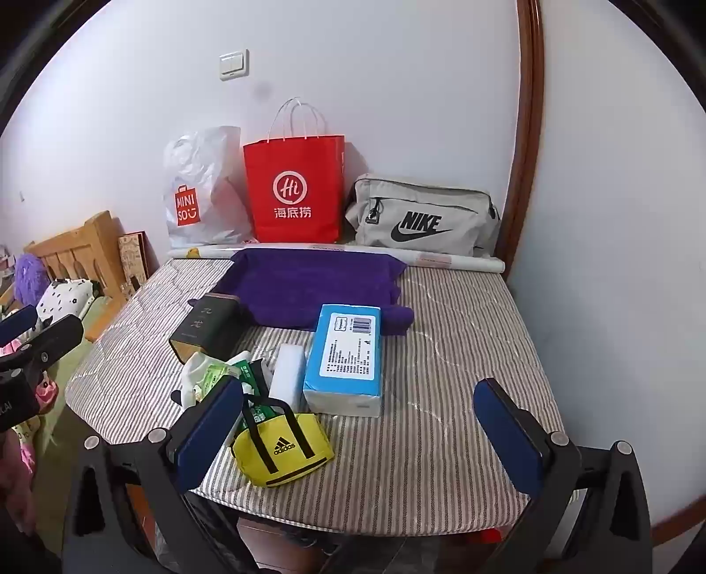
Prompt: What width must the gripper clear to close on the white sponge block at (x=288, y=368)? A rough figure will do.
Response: ~37 mm

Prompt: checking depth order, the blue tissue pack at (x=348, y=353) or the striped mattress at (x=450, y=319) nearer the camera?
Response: the blue tissue pack

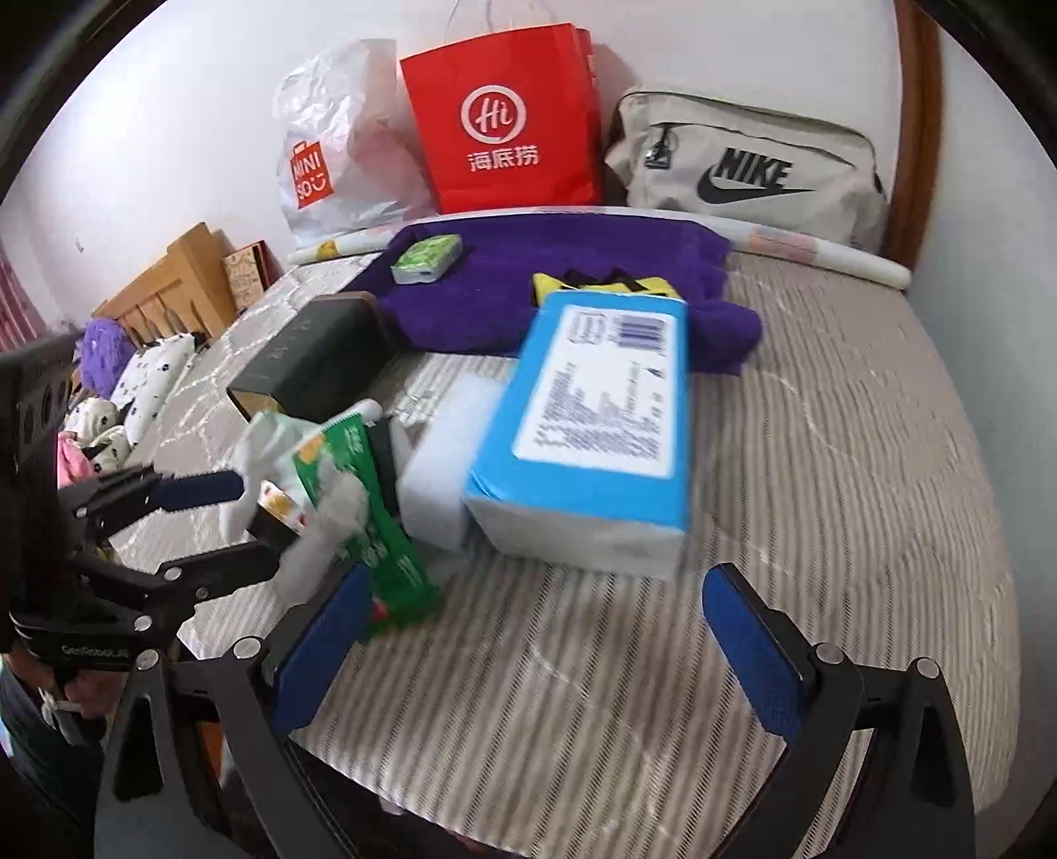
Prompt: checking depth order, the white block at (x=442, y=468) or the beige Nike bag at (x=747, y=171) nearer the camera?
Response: the white block

